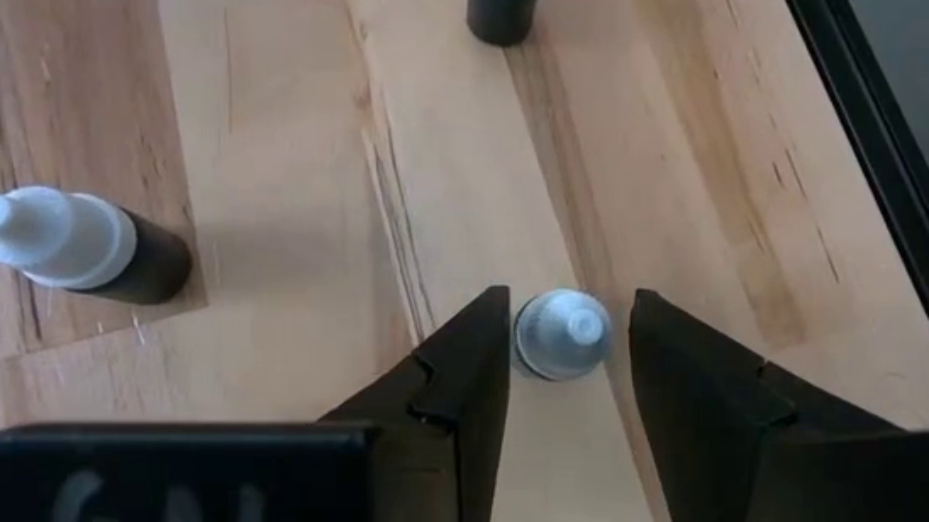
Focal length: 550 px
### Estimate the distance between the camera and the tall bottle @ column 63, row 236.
94 millimetres

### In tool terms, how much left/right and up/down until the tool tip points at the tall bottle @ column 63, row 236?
Left by 91 millimetres, up by 21 millimetres

